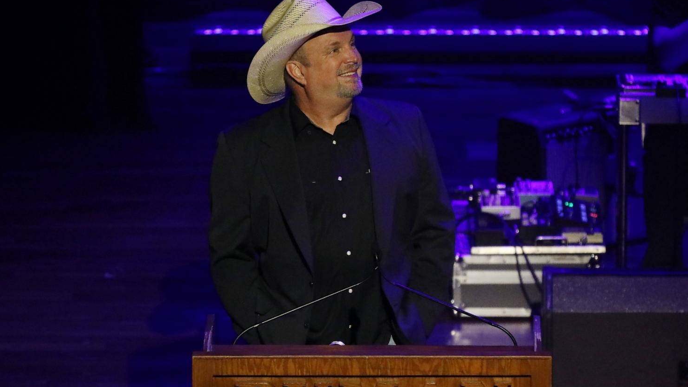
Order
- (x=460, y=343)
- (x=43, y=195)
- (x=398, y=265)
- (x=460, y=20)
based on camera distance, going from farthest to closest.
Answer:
1. (x=460, y=20)
2. (x=43, y=195)
3. (x=460, y=343)
4. (x=398, y=265)

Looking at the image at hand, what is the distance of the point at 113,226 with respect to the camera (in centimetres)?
1441

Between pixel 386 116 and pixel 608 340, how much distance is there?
9.09ft

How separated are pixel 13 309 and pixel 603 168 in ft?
11.6

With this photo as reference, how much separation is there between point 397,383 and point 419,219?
2010mm

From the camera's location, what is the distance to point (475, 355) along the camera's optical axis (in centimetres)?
397

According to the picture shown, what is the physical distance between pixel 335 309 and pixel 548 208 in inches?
211

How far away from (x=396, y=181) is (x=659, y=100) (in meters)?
4.76

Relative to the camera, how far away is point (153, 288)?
11.9 meters

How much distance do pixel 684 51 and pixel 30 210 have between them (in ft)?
15.8

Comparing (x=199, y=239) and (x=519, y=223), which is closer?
(x=519, y=223)

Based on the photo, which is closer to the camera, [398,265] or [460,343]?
[398,265]

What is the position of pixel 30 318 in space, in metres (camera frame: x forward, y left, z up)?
(10.96, 1.61, -0.64)

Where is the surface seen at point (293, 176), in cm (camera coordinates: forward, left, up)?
(569, 13, 5)

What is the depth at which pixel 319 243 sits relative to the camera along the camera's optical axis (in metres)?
5.72

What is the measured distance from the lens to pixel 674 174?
10667 millimetres

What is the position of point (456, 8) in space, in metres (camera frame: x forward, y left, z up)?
(30.55, -1.60, 2.64)

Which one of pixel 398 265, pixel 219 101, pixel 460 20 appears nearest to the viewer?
pixel 398 265

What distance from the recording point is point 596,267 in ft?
32.8

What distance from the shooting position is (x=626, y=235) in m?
10.9

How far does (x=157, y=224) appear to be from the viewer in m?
14.5

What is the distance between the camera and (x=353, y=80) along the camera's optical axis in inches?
219
